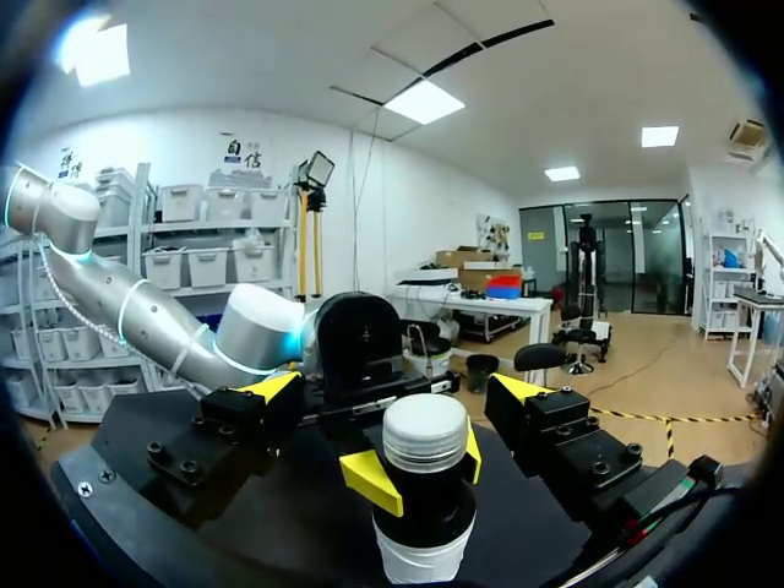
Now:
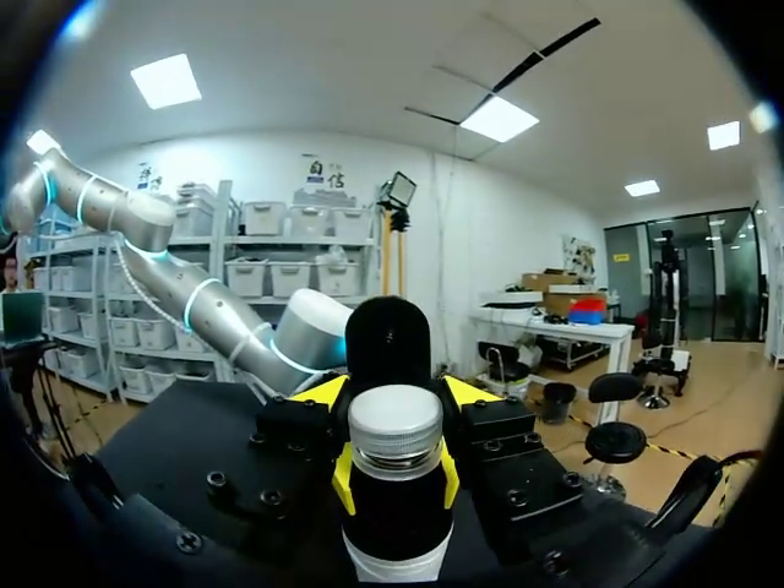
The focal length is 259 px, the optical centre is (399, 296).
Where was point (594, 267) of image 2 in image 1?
[508, 244]
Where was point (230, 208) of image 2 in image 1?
[147, 194]
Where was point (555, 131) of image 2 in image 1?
[482, 118]
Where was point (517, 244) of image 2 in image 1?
[431, 222]
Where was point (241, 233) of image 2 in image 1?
[158, 220]
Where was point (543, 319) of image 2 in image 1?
[460, 294]
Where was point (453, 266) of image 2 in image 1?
[368, 245]
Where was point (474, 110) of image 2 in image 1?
[401, 92]
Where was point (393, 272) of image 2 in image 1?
[310, 253]
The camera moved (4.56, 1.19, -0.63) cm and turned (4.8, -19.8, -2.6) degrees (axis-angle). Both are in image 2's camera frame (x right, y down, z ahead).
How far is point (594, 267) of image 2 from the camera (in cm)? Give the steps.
Match in image 1: (508, 244)
Lens distortion: too large to triangulate
Depth by eye ≈ 305.0 cm
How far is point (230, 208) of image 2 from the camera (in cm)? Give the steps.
Match in image 1: (147, 194)
Lens distortion: too large to triangulate
Depth by eye ≈ 145.3 cm
